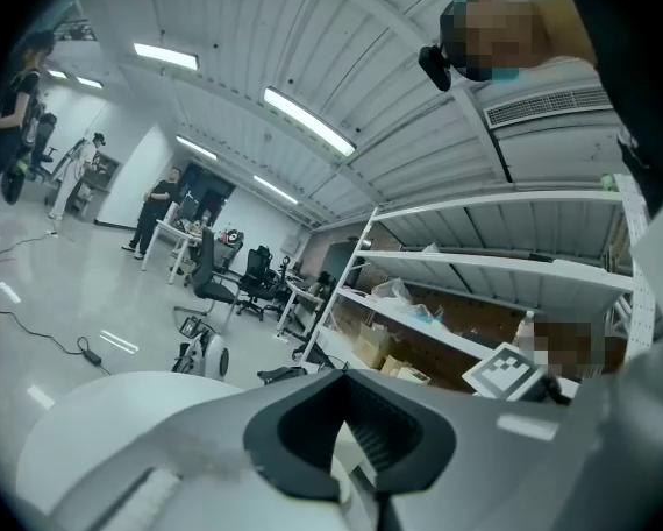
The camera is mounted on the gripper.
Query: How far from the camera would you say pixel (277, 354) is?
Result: around 1.75 m
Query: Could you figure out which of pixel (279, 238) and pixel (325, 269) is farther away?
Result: pixel (279, 238)
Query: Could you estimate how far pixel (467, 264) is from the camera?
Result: around 0.77 m
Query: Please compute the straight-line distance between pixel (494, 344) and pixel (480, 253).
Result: around 1.00 m
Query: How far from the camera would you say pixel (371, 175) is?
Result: around 2.55 m
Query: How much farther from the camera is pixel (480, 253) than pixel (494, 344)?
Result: around 0.69 m
